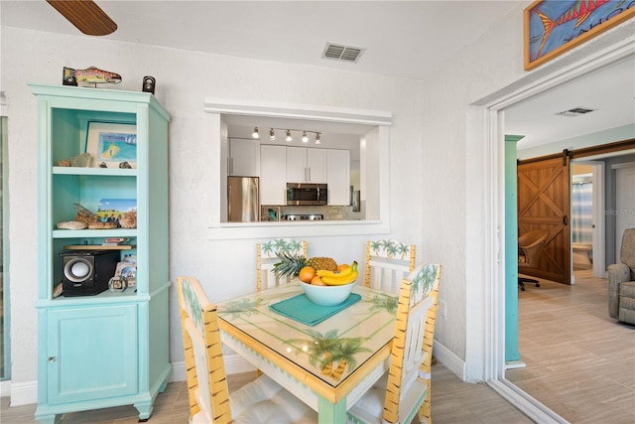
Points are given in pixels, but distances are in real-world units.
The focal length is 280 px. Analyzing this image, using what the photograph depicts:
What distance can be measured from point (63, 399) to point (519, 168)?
23.2 feet

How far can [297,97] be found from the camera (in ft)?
7.82

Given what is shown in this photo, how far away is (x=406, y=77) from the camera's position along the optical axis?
103 inches

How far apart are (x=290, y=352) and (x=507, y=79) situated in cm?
199

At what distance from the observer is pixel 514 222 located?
2301mm

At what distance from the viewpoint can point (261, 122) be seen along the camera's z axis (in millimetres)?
2453

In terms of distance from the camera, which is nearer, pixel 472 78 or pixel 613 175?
pixel 472 78

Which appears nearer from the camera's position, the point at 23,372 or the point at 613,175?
the point at 23,372

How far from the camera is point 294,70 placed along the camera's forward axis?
2.37 m

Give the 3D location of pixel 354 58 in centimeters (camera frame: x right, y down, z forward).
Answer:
(30, -124, 227)

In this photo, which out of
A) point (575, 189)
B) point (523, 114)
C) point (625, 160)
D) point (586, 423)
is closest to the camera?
point (586, 423)

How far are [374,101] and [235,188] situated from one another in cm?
244

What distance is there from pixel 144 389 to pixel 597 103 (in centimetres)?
520

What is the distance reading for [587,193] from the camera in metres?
5.35

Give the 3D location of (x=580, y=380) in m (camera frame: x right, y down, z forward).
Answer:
(1.95, 1.25, 2.07)

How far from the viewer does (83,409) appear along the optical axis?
163 centimetres

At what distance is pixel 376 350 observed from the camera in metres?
1.06

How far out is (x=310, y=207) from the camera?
5.38 m

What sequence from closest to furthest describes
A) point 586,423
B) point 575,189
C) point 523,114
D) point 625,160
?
1. point 586,423
2. point 523,114
3. point 625,160
4. point 575,189

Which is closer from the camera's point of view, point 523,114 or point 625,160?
point 523,114

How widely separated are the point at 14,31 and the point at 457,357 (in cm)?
394

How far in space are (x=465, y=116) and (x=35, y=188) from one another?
3.10 m

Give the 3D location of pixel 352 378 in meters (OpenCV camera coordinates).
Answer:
(0.11, 0.53, 0.89)
